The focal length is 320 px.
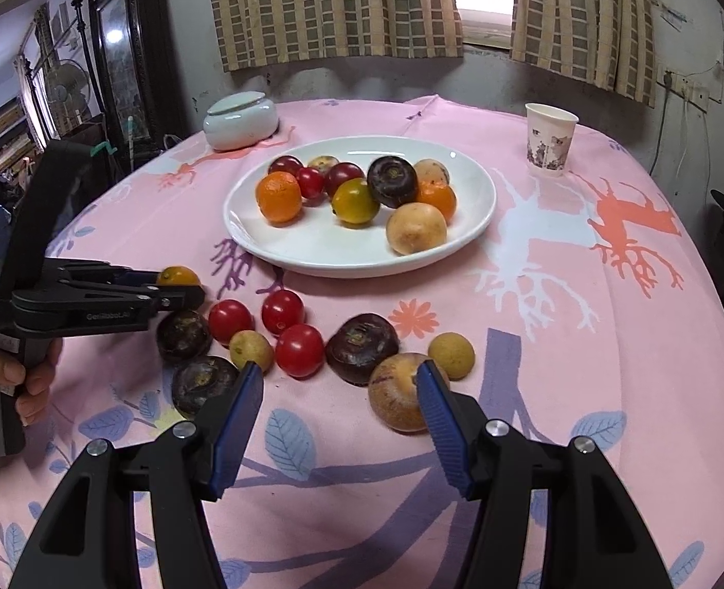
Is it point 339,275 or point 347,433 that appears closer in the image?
point 347,433

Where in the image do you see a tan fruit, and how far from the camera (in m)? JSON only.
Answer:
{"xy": [394, 393], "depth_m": 0.143}

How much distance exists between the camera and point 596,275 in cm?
20.5

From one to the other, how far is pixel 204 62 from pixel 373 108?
1.108m

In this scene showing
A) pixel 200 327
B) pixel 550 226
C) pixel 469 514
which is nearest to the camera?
pixel 469 514

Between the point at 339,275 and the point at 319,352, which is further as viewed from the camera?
the point at 339,275

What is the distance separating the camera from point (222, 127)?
0.433 m

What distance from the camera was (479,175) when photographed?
0.280 meters

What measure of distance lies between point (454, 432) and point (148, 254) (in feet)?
1.098

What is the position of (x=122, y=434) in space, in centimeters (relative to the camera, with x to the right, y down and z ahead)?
(-15.5, 9.4, 14.8)

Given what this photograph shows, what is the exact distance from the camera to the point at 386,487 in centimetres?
13.4

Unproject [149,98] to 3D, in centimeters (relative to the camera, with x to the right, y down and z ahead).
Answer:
(-94.0, -88.3, 97.5)

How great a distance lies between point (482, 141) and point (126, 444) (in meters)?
0.516

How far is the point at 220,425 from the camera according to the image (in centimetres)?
7.7

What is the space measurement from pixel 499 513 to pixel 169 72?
1.682 metres

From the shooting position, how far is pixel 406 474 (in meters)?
0.137

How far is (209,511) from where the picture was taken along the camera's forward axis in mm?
123

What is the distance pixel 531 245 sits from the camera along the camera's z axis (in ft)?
0.790
